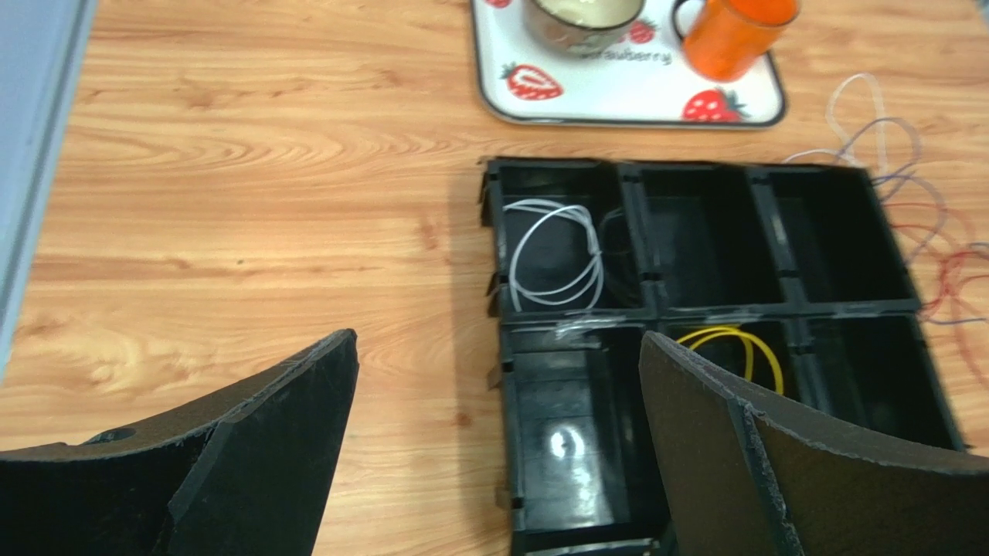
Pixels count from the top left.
Q: How far ahead of the fingertips is the black organizer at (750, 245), measured along the gripper's pointing direction, in m?
A: 0.229
Q: What left-right shift would put the TCP in line with the black organizer, in m? Use signs: + is right.
A: 0.219
